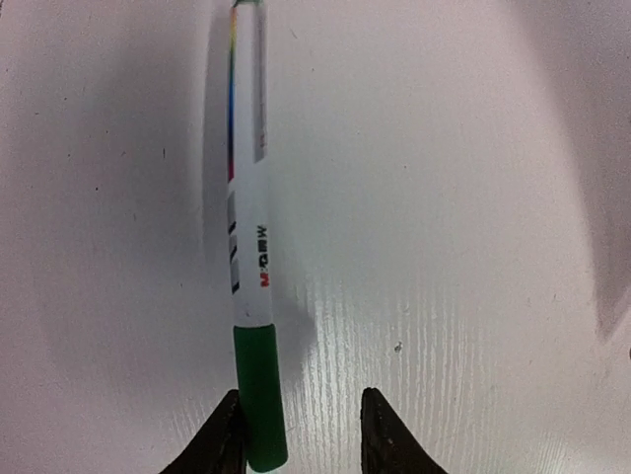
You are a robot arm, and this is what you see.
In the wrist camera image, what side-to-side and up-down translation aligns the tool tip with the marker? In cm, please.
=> 1.2 cm to the left and 1.1 cm down, roughly.
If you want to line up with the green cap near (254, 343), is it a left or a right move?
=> Left!
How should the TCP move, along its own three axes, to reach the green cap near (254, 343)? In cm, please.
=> Measured from the fingertips in the end effector's frame, the green cap near (254, 343) lies 1.5 cm to the left, 2.0 cm up and 0.5 cm forward.
